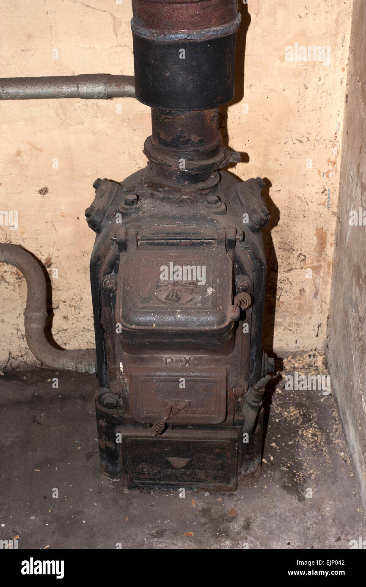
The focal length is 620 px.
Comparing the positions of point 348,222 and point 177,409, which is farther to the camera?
point 348,222

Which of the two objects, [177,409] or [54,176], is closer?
[177,409]

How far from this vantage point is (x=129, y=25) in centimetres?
273

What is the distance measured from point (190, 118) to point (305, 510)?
1.75 m

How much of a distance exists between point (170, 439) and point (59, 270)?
119 centimetres

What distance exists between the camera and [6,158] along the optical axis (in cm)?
302

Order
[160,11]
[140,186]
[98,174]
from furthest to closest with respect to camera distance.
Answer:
[98,174] → [140,186] → [160,11]

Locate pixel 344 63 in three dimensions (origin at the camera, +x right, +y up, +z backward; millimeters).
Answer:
(739, 1051, -2830)

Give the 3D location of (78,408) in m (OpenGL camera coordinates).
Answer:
(-0.55, -0.62, -3.30)

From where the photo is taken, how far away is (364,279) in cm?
270

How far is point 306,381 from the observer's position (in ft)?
11.4

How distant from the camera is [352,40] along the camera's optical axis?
2.75 meters

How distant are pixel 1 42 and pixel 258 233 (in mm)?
1449

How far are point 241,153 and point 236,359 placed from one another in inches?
42.9

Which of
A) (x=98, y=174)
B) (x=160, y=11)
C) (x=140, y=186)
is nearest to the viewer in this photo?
(x=160, y=11)

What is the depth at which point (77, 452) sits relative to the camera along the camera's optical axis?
9.99 ft

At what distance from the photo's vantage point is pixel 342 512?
107 inches

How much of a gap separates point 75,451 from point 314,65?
2155mm

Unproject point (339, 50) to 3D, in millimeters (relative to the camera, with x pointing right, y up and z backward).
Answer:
(707, 1104, -2803)

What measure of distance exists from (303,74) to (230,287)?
122cm

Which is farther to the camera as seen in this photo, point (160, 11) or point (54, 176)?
point (54, 176)

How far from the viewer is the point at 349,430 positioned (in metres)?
3.00

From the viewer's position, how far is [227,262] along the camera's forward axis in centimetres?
230
